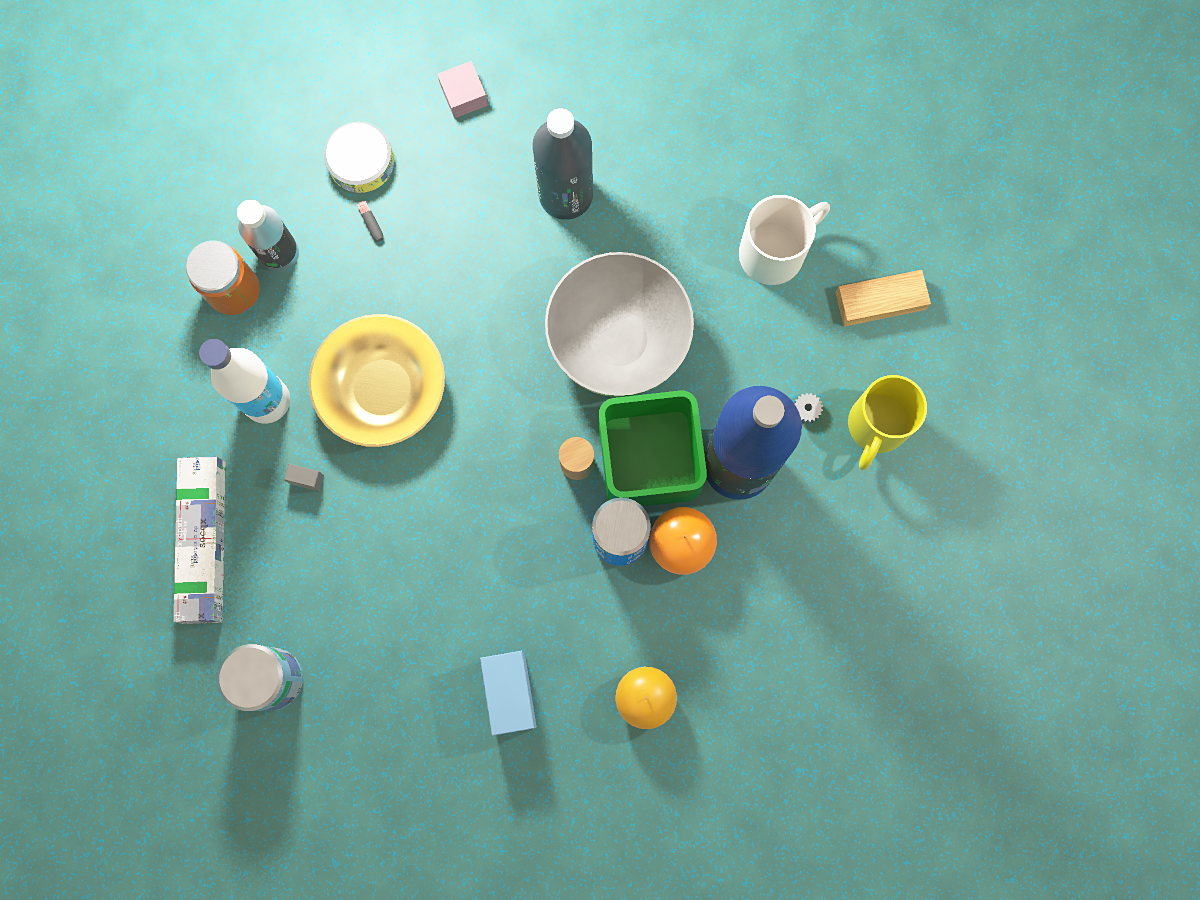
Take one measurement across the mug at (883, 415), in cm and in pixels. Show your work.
True size ≈ 10.0 cm
Edges: (855, 441), (918, 386)
Size in the image = √((918 - 855)² + (441 - 386)²) = 84 px
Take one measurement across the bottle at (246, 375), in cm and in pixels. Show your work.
True size ≈ 5.8 cm
Edges: (225, 397), (261, 361)
Size in the image = √((261 - 225)² + (397 - 361)²) = 51 px
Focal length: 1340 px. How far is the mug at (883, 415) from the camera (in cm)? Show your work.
Depth = focal length × true size / size in the image = 1340 × 10.0 / 84 = 159.5 cm
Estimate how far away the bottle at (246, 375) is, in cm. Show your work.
Depth = focal length × true size / size in the image = 1340 × 5.8 / 51 = 152.4 cm
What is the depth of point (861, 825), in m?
1.576
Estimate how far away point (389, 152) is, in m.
1.699
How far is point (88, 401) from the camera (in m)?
1.674
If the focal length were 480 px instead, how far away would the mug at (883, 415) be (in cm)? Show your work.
Depth = focal length × true size / size in the image = 480 × 10.0 / 84 = 57.1 cm
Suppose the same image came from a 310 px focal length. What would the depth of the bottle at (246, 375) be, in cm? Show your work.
Depth = focal length × true size / size in the image = 310 × 5.8 / 51 = 35.3 cm
